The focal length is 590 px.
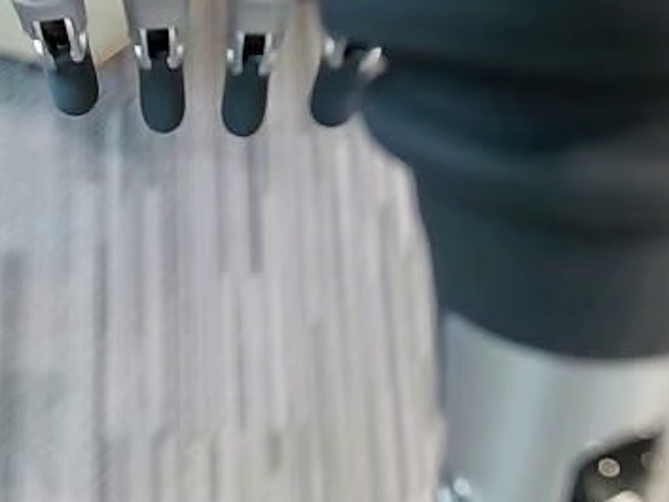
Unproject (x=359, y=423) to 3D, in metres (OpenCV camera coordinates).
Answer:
(0.038, 0.297, 1.060)

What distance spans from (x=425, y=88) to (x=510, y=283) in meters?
0.023

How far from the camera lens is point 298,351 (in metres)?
0.939

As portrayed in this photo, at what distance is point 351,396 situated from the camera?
3.422ft

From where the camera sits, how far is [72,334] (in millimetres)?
635

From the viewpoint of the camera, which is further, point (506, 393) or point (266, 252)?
point (266, 252)

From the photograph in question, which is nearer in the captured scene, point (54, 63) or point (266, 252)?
point (54, 63)

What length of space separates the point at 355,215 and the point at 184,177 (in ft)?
1.294

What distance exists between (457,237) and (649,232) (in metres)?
0.017

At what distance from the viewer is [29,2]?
0.127m

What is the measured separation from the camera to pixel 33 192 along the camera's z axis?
612 millimetres

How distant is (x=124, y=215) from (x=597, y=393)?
0.691m

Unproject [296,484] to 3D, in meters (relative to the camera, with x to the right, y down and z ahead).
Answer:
(-0.060, 0.350, 0.917)

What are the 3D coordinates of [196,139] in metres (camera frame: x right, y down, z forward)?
(-0.191, -0.154, 0.792)

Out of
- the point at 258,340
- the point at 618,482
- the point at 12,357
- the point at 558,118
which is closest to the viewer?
the point at 558,118

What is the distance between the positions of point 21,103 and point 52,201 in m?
0.114

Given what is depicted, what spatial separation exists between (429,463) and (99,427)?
77.4cm

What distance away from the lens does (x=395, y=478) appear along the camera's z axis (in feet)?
3.751

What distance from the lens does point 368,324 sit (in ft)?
3.609

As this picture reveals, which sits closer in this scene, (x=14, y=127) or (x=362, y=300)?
(x=14, y=127)

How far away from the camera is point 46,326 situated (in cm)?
61.3

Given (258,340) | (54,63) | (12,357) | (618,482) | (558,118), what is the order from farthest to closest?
(258,340)
(12,357)
(54,63)
(618,482)
(558,118)

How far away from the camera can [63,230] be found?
0.636 metres
